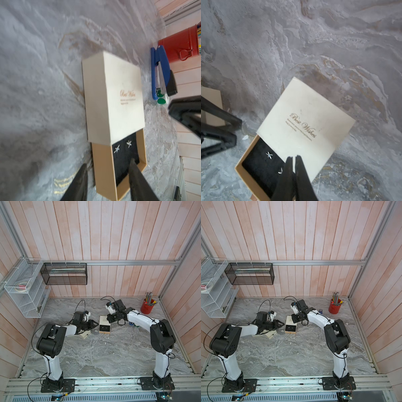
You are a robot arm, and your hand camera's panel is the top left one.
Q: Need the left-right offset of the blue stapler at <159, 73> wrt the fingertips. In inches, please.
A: 6.0 inches to the right.
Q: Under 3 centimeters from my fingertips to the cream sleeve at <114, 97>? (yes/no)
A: No.
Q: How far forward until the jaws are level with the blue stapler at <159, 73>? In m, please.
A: 0.272 meters.
